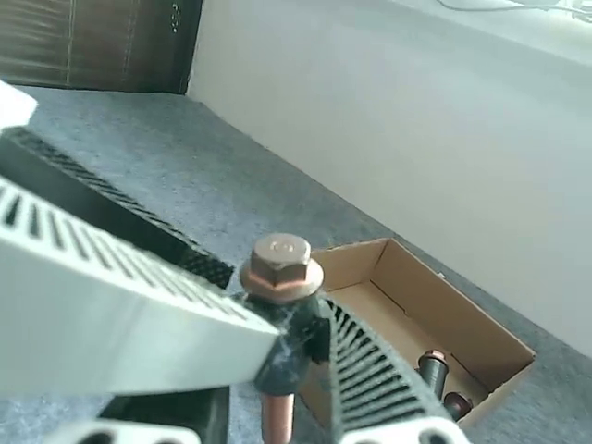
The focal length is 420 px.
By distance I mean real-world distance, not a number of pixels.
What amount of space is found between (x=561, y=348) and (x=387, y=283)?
0.631 feet

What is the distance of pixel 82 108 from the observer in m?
0.561

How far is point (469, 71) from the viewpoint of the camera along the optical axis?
44.2 centimetres

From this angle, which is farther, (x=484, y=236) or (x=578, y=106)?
(x=484, y=236)

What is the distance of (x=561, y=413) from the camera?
0.332 meters

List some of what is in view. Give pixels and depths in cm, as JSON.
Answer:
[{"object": "sleeve", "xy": [282, 356], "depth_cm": 11.4}]

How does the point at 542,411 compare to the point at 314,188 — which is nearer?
the point at 542,411

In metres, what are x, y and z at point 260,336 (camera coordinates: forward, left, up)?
(0.100, 0.011, -0.027)

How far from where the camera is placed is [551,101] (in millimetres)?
400

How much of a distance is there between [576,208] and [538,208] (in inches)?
1.29

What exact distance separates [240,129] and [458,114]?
0.351 m

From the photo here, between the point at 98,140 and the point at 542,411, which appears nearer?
the point at 542,411

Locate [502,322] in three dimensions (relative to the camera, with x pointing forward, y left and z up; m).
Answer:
(0.422, -0.197, -0.101)

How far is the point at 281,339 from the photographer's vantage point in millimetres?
112

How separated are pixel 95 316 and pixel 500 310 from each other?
1.496 feet

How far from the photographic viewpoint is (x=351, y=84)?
1.753 ft

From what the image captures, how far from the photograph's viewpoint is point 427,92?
475 millimetres

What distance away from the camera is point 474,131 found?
45.0 cm
